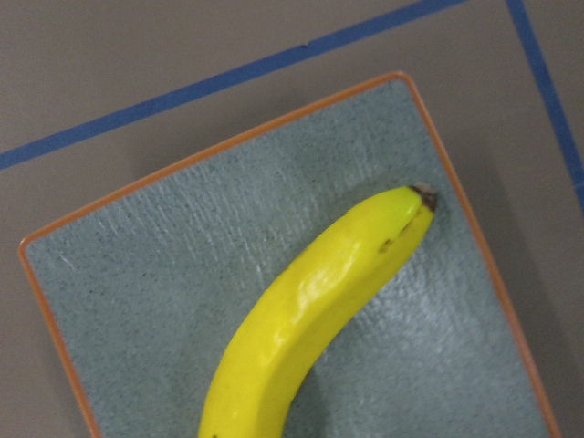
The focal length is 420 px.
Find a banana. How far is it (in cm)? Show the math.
Pixel: (341, 269)
Edges: (273, 283), (339, 330)
Apparent span = √((339 - 273)² + (330 - 283)²) = 81 px
True span ≈ 4.0 cm
Distance = focal length · true span / apparent span = 420 · 4.0 / 81 = 20.7 cm
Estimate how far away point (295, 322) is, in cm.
19.8
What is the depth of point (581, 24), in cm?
27.1
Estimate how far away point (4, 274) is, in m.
0.273
